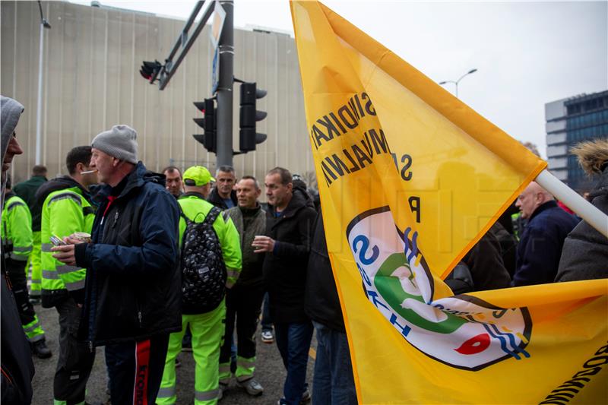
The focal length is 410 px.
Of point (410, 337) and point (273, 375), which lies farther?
point (273, 375)

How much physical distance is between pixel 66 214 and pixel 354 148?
236 cm

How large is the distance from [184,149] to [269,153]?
688 centimetres

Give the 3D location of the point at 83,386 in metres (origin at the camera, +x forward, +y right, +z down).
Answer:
(3.15, -1.68, 1.41)

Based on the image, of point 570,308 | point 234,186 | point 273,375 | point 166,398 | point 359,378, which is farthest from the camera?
point 234,186

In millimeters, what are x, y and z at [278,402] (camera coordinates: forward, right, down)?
(3666, -227, 1783)

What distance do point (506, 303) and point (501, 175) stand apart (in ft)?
1.41

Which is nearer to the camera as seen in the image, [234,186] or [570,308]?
[570,308]

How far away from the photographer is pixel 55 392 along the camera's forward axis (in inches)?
122

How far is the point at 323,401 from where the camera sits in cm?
260

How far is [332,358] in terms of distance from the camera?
2.45 m

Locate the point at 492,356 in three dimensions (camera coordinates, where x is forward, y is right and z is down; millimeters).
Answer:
(1419, 652, 533)

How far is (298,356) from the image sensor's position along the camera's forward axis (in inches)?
128

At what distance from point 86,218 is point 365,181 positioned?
2.45m

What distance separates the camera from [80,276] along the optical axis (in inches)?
121

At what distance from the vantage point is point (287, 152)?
3516 centimetres

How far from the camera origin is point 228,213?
13.7 ft

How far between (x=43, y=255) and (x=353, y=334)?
269 centimetres

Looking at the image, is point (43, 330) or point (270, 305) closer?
point (270, 305)

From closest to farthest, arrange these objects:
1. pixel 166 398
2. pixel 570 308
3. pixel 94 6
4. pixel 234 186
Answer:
pixel 570 308, pixel 166 398, pixel 234 186, pixel 94 6

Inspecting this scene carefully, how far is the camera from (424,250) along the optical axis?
5.07ft

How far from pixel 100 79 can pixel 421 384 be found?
114 feet

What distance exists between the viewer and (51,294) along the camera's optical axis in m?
3.17
